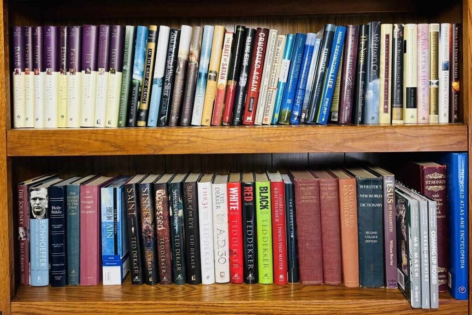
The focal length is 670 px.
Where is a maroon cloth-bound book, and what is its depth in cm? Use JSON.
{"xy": [436, 192], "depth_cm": 146.7}
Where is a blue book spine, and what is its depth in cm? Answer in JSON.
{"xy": [457, 223], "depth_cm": 144.1}
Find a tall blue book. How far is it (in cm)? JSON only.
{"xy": [114, 233], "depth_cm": 153.6}
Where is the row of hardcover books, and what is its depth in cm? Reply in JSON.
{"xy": [236, 74], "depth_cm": 153.0}
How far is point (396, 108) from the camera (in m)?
1.52
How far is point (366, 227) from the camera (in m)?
1.50
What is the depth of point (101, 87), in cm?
152.6
